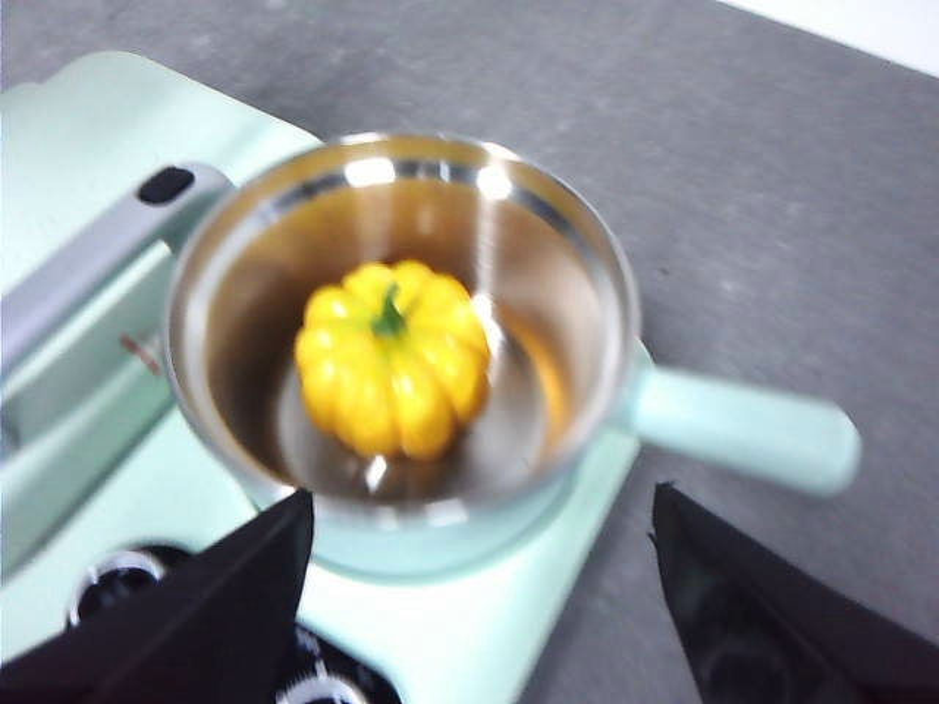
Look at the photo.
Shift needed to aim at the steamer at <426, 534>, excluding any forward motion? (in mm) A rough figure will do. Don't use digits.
Left: seventeen millimetres / down: forty-six millimetres
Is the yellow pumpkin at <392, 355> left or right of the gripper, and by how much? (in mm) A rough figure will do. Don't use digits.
Left: thirty-four millimetres
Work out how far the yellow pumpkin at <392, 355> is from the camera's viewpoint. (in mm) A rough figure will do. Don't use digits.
Two hundred fifty millimetres
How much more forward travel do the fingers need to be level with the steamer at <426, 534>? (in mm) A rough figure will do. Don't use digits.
Fifty-three millimetres
